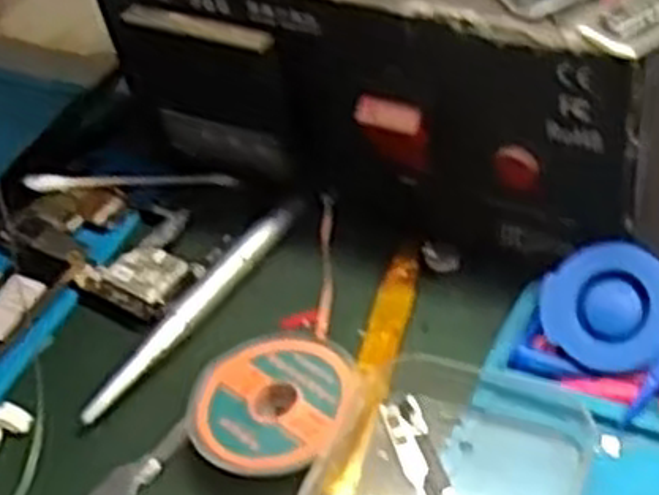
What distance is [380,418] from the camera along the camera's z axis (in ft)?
0.947

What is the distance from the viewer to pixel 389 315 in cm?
32.2

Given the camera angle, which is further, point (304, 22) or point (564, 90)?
point (304, 22)

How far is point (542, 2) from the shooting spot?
265mm

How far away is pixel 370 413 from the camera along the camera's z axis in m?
0.291

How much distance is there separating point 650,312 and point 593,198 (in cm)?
3.4

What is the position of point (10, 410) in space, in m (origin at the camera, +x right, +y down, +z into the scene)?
(-0.088, 0.046, 0.321)

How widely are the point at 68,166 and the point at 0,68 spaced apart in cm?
6.0

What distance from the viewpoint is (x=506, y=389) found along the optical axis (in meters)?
0.291

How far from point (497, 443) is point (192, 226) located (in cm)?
13.1

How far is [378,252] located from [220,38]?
0.077 metres

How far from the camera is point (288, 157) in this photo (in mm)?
328

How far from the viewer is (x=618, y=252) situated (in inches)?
11.38

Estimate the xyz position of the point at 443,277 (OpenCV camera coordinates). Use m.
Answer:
(0.034, 0.009, 0.330)

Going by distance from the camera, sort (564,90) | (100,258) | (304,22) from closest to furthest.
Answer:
(564,90)
(304,22)
(100,258)

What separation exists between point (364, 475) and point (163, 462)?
5.7cm

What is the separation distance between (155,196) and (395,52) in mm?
113

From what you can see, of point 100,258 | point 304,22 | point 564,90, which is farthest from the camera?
point 100,258

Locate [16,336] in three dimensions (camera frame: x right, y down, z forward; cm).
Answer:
(-8.9, 2.6, 33.4)

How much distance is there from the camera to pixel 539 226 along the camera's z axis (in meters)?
0.303

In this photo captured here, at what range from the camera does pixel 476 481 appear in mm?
272

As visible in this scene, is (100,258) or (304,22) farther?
(100,258)

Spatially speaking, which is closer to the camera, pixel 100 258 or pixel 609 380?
pixel 609 380
